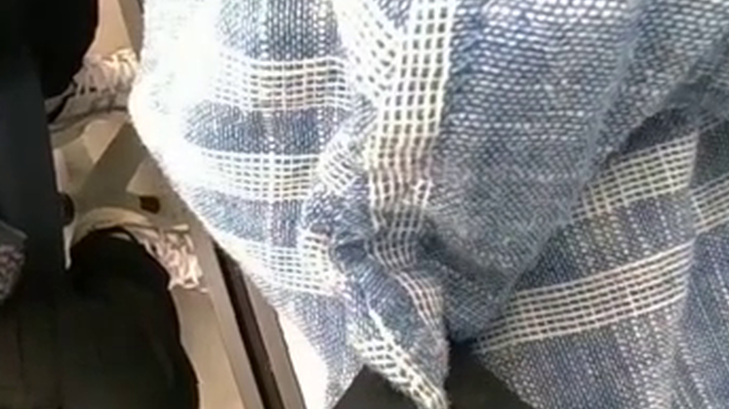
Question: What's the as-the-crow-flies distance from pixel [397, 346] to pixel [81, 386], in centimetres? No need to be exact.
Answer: approximately 58 centimetres

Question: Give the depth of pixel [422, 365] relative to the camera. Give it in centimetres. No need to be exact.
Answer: approximately 9 centimetres

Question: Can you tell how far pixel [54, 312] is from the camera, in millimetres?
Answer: approximately 610 millimetres

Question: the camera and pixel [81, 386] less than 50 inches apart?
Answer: yes

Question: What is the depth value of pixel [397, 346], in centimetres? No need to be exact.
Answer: approximately 9 centimetres

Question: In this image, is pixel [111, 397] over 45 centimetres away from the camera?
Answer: yes

